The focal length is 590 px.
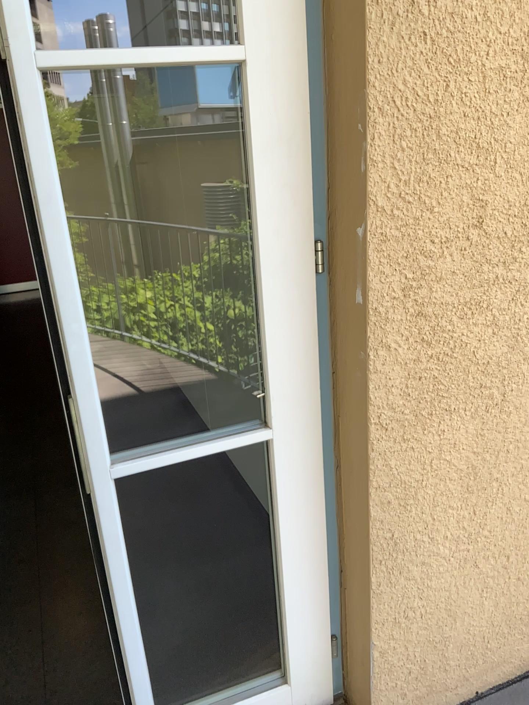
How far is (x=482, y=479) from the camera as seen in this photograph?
1.45m

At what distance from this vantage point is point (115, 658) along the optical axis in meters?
1.49

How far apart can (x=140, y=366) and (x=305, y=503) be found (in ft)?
10.2

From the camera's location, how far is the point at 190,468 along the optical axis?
2959 millimetres

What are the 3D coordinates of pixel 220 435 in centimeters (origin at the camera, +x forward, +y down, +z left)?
(131, 20, 10)

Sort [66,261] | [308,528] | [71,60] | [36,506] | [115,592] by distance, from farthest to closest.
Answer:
[36,506], [308,528], [115,592], [66,261], [71,60]

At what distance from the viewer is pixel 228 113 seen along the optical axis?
80.2 inches

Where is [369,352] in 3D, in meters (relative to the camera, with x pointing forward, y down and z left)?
(1.20, 0.02, -0.22)

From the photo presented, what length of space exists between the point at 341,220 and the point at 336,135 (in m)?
0.16

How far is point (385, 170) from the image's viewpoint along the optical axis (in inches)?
43.1

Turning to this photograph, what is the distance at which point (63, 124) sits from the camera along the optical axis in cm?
104

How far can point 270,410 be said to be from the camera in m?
1.34

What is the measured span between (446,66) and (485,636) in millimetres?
1474

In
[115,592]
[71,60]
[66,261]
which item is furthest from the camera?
[115,592]

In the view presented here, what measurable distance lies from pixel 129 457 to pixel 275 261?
535mm

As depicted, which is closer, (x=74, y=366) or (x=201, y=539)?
(x=74, y=366)

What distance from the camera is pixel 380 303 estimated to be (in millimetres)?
1173

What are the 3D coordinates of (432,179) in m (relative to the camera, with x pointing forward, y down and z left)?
(1.14, -0.32, -0.33)

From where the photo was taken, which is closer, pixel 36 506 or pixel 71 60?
pixel 71 60

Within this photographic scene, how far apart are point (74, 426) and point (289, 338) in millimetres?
488

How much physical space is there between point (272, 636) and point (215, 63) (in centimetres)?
167

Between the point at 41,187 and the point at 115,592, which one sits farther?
the point at 115,592

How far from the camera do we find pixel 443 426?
1.36 meters
